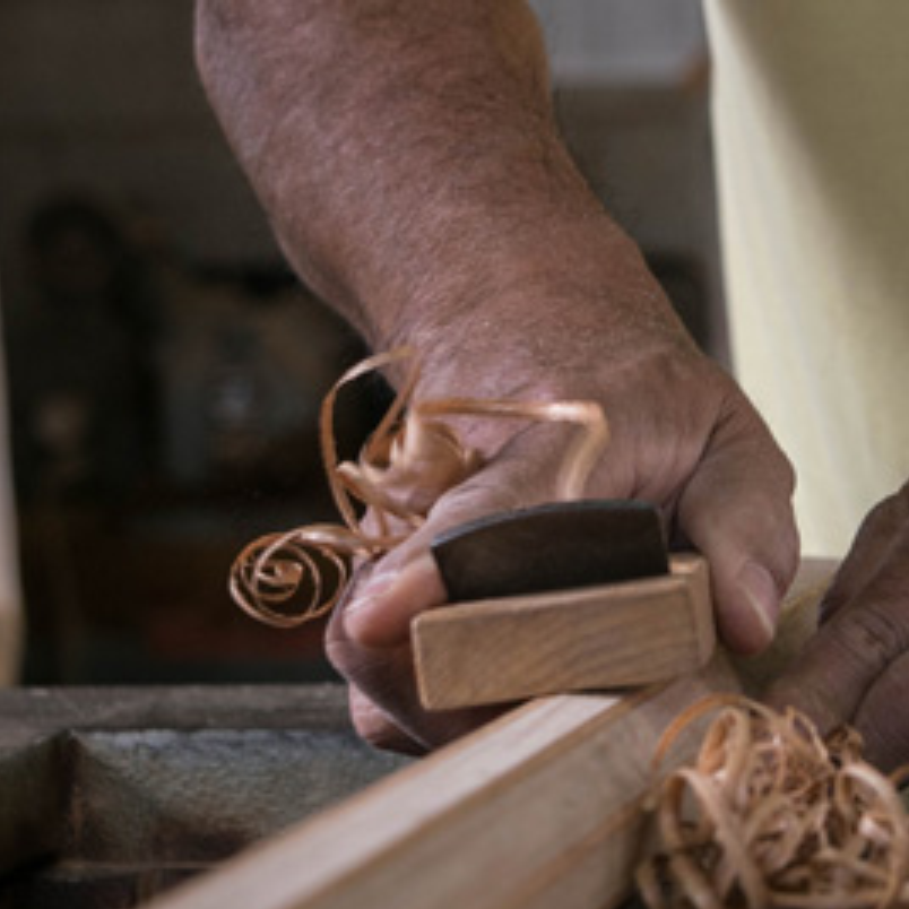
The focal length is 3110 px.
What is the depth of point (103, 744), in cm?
111.8
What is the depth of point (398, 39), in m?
1.168
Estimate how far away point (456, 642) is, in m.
0.788
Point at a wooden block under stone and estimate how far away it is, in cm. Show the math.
Pixel: (564, 639)
Edge pixels: (418, 666), (710, 615)
Span in pixels = √((710 − 418)² + (666 − 615)²) = 296 px
True span ≈ 7.5 cm
Distance from the camera = focal length × true span ÷ span in pixels = 3110 × 7.5 ÷ 296 = 78.8 cm
